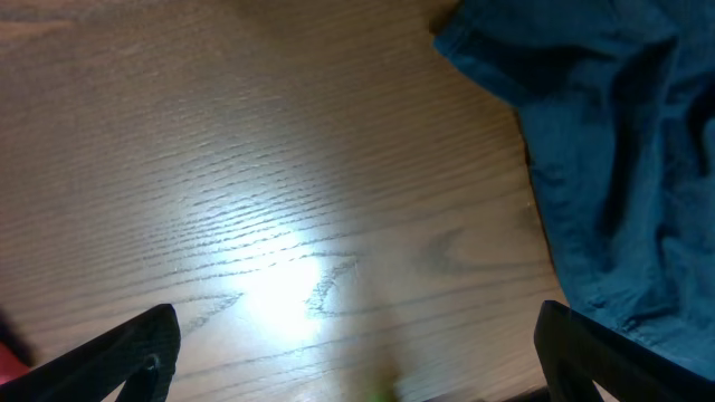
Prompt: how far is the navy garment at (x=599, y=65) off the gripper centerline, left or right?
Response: It comes to 15.2cm to the right.

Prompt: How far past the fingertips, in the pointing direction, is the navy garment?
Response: Still 16.8cm.

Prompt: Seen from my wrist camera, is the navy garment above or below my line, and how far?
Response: Shift 5.4cm up to line up.

